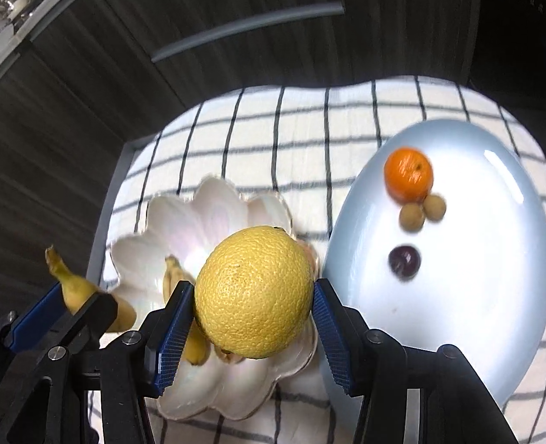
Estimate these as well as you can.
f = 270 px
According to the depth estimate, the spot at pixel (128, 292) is 223 mm from the camera.
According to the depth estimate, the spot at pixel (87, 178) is 846 mm from the camera.
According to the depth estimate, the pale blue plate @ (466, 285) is 186 mm from the camera.
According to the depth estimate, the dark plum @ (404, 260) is 193 mm from the camera.
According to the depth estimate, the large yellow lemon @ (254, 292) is 98 mm from the camera.
